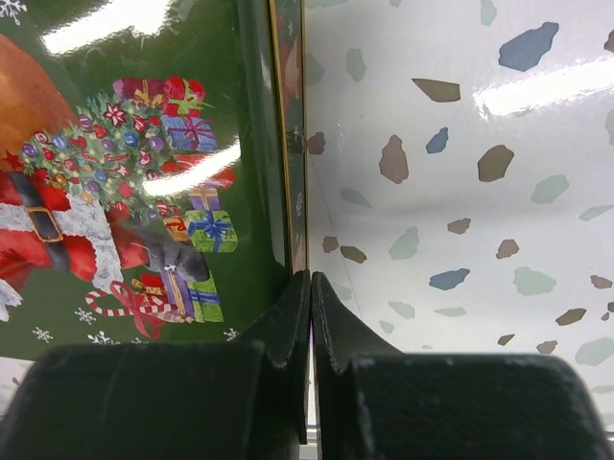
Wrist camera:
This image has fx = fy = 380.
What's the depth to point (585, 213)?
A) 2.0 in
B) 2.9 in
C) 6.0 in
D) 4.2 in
C
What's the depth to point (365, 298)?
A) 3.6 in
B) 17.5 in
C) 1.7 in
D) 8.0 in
D
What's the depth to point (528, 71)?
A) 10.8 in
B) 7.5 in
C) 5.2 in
C
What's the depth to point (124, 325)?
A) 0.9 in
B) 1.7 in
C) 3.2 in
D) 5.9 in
D
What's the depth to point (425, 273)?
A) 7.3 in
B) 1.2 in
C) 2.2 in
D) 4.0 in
A
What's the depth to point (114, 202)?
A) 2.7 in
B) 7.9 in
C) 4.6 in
C
